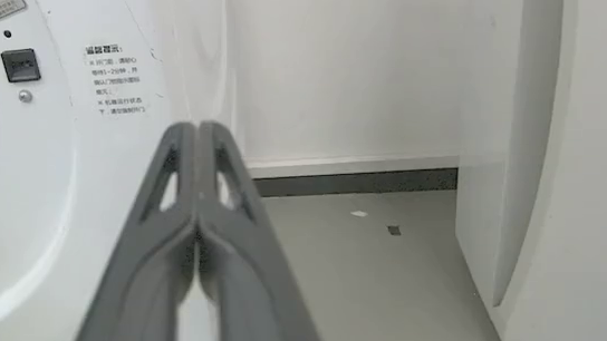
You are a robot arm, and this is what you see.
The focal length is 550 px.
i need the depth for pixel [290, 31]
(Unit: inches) 33 in
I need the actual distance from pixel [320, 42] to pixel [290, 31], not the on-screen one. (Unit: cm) 5 cm
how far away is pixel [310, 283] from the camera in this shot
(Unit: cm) 83 cm
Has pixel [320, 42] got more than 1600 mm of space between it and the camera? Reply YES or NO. NO
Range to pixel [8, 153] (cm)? 36 cm
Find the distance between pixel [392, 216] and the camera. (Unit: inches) 38 in
